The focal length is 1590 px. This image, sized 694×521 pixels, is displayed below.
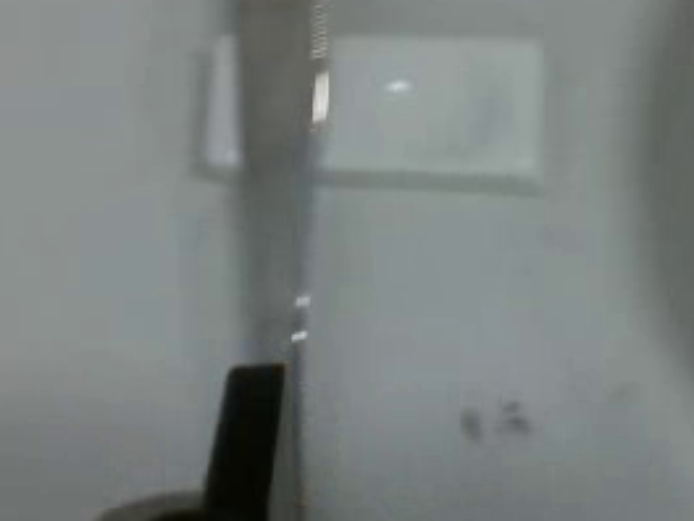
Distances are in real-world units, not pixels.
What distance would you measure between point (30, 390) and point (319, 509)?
73 mm

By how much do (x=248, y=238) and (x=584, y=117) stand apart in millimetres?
80

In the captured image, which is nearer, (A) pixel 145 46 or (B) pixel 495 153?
(B) pixel 495 153

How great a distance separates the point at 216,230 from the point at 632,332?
96mm

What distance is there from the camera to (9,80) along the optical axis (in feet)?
1.24

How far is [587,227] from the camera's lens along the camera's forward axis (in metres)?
0.34

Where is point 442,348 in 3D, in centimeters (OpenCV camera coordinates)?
(2.1, 1.9, 34.6)

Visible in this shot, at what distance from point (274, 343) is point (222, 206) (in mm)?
34

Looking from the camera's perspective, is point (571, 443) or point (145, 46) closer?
point (571, 443)

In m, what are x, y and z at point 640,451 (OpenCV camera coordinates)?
(0.061, 0.040, 0.334)

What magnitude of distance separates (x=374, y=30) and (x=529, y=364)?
0.275 feet

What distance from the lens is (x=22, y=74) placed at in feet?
1.24

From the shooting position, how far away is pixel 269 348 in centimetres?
35.3

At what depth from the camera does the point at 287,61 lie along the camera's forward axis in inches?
13.57

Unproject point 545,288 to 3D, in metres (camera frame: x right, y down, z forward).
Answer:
(0.043, 0.006, 0.343)

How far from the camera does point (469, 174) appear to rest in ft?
1.10

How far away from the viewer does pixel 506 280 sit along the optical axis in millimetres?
345

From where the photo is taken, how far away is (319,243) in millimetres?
354

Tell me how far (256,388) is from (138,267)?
0.19 m

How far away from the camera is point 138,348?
14.19 inches
